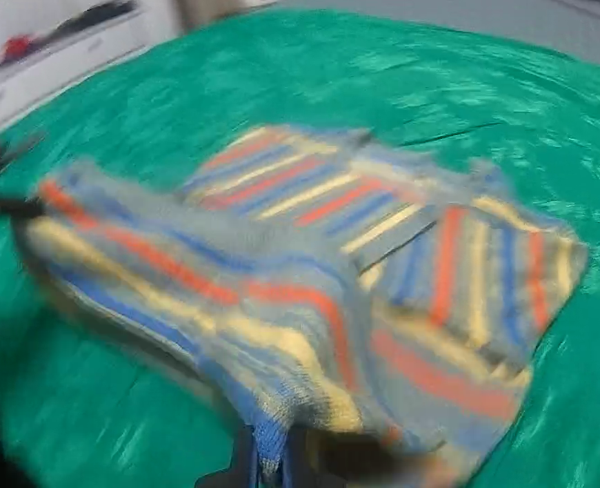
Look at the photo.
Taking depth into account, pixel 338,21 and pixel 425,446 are 1142 millimeters apart.
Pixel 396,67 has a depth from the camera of 693 millimeters.
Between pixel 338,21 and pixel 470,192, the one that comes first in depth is pixel 470,192.
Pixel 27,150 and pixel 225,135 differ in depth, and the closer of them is pixel 225,135.
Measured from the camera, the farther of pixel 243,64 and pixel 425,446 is pixel 243,64.
